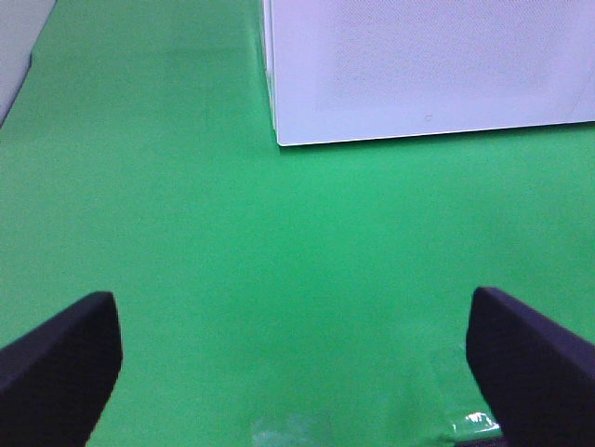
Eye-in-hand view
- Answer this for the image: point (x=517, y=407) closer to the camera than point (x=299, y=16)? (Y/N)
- Y
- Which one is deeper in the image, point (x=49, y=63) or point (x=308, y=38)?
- Point (x=49, y=63), by depth.
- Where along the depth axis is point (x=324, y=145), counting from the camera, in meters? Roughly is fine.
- Point (x=324, y=145) sits about 0.55 m away.
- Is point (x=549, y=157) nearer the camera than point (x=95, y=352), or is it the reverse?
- Point (x=95, y=352) is nearer.
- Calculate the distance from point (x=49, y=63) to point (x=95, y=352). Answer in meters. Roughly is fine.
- Around 0.68 m, point to point.
